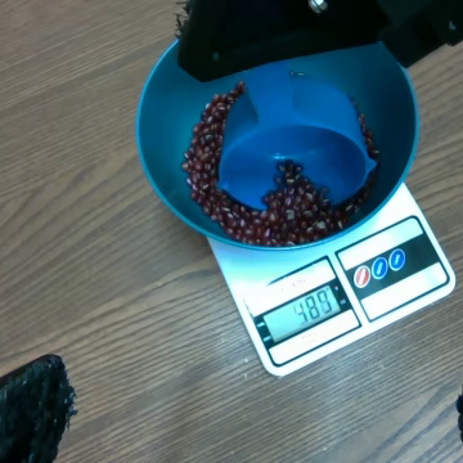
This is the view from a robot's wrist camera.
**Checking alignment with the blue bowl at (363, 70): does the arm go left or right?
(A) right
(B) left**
(A)

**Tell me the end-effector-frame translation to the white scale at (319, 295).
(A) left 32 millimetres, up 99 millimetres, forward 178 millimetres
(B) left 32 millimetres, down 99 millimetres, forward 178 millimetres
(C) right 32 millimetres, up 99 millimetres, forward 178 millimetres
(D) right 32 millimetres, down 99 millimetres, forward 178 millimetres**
(D)

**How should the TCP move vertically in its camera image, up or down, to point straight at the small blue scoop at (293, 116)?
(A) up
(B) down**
(A)

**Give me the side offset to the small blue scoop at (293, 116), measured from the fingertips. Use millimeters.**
right 11 millimetres

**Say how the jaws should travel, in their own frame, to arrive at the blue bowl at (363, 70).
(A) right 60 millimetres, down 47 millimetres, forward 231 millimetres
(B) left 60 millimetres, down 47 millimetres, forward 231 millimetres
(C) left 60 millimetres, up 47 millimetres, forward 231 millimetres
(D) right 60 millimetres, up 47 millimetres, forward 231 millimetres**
(D)

